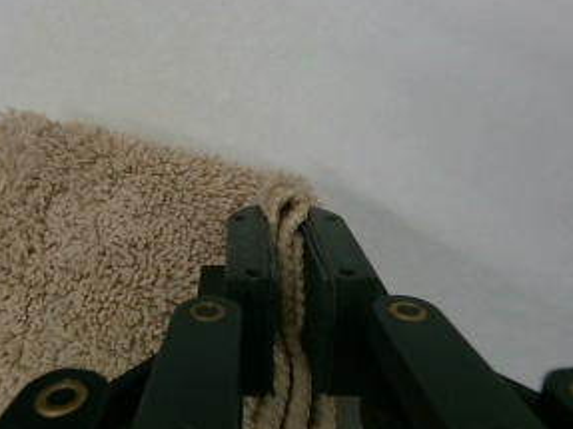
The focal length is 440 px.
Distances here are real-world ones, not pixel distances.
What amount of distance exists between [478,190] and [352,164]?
34 mm

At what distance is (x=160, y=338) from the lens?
9.3 cm

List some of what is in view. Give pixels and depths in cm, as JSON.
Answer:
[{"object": "table", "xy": [470, 94], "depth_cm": 13.1}]

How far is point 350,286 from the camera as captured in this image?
0.239 feet

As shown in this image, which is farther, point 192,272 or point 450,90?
point 450,90

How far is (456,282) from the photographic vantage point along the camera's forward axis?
11.2 cm

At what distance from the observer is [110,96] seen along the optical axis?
0.16 m

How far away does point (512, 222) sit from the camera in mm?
115

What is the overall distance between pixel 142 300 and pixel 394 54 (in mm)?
107

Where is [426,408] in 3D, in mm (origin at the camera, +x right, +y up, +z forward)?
(16, -22, 51)

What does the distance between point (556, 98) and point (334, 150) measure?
61 millimetres

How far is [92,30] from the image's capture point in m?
0.17

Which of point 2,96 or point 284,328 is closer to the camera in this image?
point 284,328

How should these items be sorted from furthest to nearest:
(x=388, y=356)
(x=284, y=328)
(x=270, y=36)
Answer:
(x=270, y=36), (x=284, y=328), (x=388, y=356)

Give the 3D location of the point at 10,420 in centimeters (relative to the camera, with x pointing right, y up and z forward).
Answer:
(-3.2, -2.4, 4.8)

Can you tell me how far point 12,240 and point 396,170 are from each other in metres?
0.11

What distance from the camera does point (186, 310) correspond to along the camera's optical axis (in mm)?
68

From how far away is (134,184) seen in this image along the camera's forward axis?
0.12 metres
